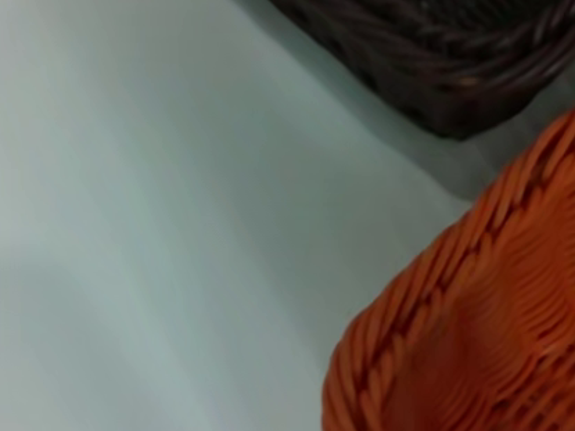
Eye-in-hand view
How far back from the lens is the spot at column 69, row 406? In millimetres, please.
281 mm
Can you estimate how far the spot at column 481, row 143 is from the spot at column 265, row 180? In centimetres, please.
8.5 cm
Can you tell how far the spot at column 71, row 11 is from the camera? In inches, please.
14.0 in
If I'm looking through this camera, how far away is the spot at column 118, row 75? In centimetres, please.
34.3 cm
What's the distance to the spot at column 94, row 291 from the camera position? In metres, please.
0.299 m
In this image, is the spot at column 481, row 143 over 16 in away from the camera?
nope
